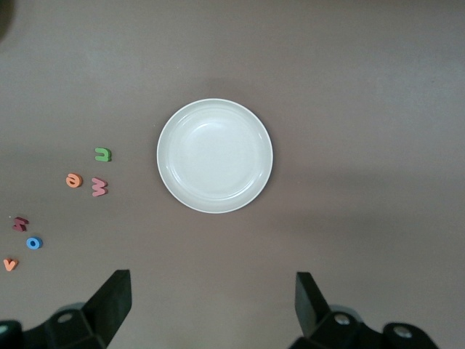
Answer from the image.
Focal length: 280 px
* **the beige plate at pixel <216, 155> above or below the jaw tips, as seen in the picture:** above
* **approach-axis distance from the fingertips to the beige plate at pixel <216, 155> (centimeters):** 34.6
